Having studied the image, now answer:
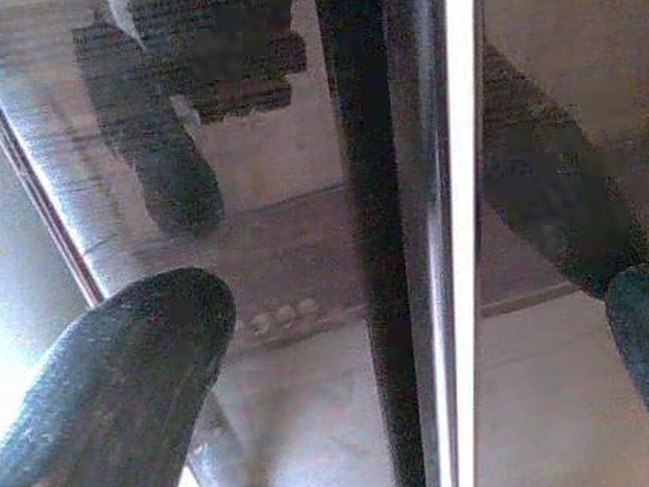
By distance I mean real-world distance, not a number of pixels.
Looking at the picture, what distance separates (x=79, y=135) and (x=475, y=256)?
0.187ft

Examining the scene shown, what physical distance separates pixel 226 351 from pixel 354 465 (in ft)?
0.21

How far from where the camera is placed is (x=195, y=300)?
0.10 meters

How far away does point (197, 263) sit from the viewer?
0.09 metres

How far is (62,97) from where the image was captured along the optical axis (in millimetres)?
81

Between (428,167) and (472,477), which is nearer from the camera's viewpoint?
(428,167)

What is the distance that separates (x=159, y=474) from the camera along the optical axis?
0.08m

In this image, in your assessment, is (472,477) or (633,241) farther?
(472,477)

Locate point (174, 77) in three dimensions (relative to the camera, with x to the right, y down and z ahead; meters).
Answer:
(-0.020, -0.022, 0.084)

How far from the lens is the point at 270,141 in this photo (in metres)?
0.09

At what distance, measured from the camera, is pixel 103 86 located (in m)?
0.08

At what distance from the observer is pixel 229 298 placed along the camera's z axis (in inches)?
3.74

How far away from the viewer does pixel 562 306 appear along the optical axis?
0.09 metres

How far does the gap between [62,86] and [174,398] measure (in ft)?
0.14

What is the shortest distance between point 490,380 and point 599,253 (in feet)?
0.09

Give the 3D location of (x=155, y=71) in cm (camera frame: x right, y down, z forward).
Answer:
(-2.2, -2.3, 8.3)

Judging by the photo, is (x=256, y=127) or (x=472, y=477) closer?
(x=256, y=127)

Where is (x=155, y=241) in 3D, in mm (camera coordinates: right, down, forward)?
(-25, 0, 93)

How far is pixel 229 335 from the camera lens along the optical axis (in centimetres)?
10.0
